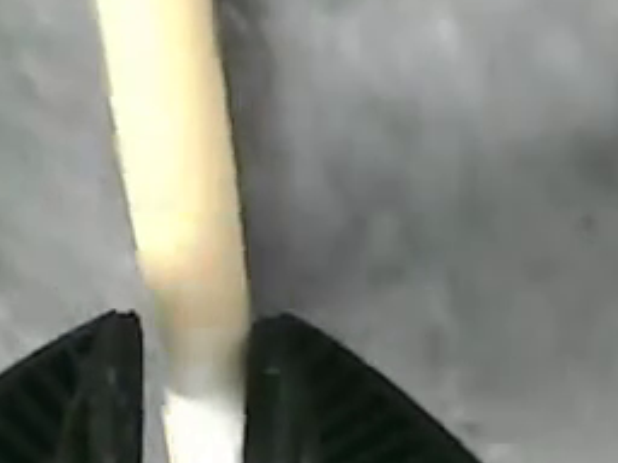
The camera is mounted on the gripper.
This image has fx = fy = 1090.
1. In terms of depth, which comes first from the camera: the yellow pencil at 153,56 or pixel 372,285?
the yellow pencil at 153,56
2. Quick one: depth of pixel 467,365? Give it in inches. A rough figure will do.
5 inches
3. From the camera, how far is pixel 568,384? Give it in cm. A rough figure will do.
13 centimetres
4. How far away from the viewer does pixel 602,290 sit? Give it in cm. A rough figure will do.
12 centimetres
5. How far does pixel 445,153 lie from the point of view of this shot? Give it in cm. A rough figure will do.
11 centimetres
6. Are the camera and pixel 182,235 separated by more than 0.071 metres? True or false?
true
